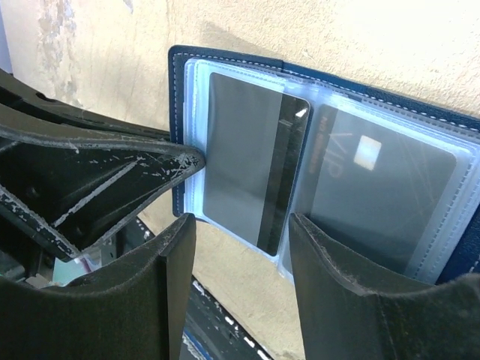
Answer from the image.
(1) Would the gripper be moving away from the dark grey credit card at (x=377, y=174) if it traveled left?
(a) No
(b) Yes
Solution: (b)
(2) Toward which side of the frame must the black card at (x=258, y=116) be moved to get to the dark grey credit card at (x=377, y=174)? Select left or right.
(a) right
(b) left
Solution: (a)
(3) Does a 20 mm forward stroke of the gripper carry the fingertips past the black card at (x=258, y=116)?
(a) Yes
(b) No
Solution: (b)
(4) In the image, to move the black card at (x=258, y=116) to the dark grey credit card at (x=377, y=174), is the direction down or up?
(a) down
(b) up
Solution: (a)
